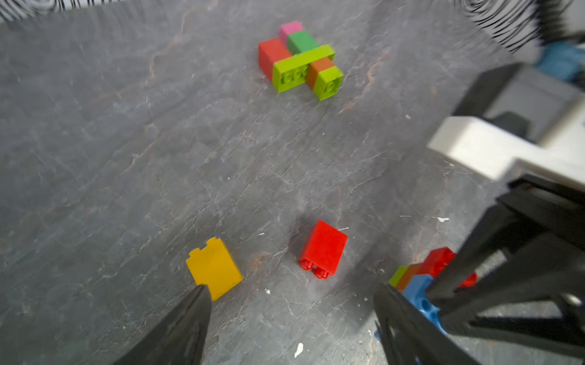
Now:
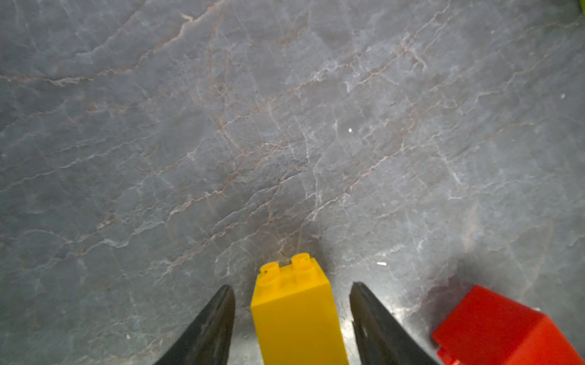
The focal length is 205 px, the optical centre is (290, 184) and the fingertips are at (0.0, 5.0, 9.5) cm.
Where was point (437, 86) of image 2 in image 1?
[265, 147]
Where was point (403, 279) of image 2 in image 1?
[275, 237]
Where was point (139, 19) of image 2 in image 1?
[110, 163]
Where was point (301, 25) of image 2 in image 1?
[193, 142]
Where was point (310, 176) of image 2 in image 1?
[213, 205]
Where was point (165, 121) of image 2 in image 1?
[130, 204]
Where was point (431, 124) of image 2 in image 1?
[267, 163]
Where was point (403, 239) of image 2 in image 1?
[269, 218]
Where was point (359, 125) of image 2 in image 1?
[232, 174]
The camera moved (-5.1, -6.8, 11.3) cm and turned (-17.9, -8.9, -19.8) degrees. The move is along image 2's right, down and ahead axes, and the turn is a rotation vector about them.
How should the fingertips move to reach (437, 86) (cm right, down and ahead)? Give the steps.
In image 1: (265, 147)
Lens distortion: small
With the camera's turn undone = (265, 147) rotated by (17.9, 8.9, 19.8) degrees = (323, 74)
Parallax in x = 323 − 437 = -114 px
Pixels from centre = 323 − 290 = 33 px
Depth = (focal length × move right − pixels from centre × move ahead) / parallax = (205 × (-5.1) − 33 × 11.3) / (-114) = (-1045.5 − 372.9) / (-114) = -1418.4 / (-114) = 12.4 cm
Right of the camera ≈ 8.9 cm
Down from the camera ≈ -5.6 cm
From the fingertips = (right, down, depth) − fingertips = (8.9, -5.6, 12.4) − (0.0, 5.0, 9.5) = (8.9, -10.6, 2.9) cm
Would the fingertips close on that exact spot? no
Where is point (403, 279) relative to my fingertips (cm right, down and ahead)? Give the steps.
In image 1: (275, 237)
Lens distortion: small
With the camera's turn undone = (275, 237) rotated by (17.9, 8.9, 19.8) degrees = (301, 170)
Parallax in y = 170 − 279 = -109 px
Pixels from centre = 170 − 184 = -14 px
Depth = (focal length × move down − pixels from centre × move ahead) / parallax = (205 × (-6.8) − (-14) × 11.3) / (-109) = (-1394 − (-158.2)) / (-109) = -1235.8 / (-109) = 11.3 cm
Right of the camera ≈ 6.2 cm
Down from the camera ≈ 4.9 cm
From the fingertips = (right, down, depth) − fingertips = (6.2, 4.9, 11.3) − (0.0, 5.0, 9.5) = (6.2, -0.1, 1.8) cm
Would the fingertips close on that exact spot? no
